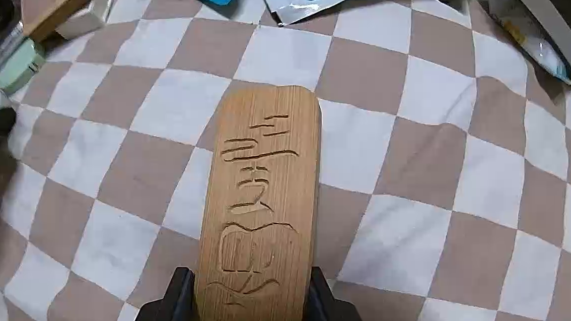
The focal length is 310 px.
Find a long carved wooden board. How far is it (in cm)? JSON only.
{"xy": [253, 274], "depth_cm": 10.8}
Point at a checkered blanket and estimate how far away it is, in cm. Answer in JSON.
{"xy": [482, 197], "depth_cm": 10.9}
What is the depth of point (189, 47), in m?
0.150
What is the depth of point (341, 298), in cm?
11.2
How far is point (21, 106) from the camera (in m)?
0.173
